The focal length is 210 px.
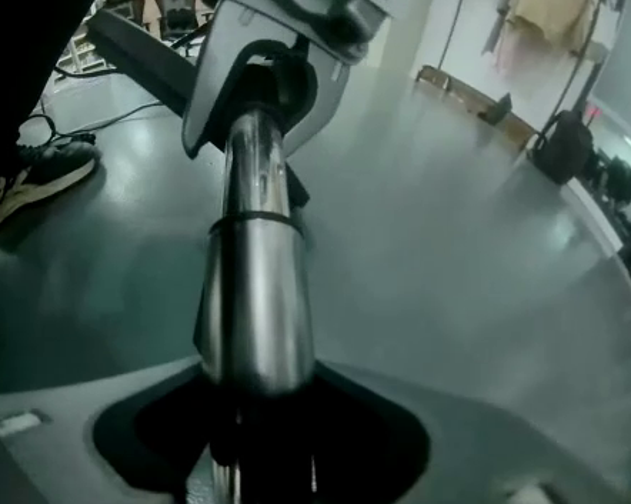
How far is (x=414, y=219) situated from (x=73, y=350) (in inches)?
18.74

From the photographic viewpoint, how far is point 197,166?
305 mm

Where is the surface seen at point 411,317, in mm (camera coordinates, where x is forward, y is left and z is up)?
(241, -111, -73)

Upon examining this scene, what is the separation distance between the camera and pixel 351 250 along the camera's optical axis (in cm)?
27.4

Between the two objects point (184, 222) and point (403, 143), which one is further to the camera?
point (403, 143)

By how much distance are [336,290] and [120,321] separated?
0.759 feet

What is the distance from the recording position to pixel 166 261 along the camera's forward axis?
0.204m

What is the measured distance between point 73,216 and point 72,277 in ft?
0.394

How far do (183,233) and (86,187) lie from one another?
23.8 cm

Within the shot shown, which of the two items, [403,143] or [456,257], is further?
[403,143]

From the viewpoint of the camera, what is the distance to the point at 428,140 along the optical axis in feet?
1.874

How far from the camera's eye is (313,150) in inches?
15.52

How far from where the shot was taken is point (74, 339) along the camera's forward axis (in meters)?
0.126

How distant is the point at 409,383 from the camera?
19.9 cm

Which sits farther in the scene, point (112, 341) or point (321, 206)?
point (321, 206)

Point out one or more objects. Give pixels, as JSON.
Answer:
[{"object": "shoe", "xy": [17, 180]}, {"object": "wand", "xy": [256, 297]}]

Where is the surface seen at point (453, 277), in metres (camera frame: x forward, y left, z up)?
(0.290, -0.193, -0.035)

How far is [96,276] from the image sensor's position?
16.8cm
